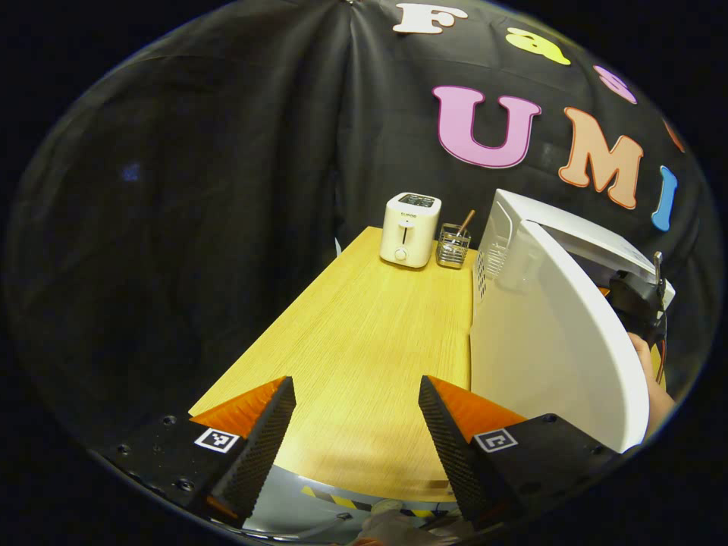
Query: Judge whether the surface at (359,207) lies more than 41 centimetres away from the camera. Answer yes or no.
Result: Yes.
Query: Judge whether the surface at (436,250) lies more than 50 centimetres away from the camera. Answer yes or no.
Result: Yes.
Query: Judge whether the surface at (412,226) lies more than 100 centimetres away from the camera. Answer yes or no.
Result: No.
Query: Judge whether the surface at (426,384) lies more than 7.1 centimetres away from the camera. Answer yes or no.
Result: Yes.
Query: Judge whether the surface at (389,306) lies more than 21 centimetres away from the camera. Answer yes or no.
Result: Yes.
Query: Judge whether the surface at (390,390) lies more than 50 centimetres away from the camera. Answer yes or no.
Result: No.
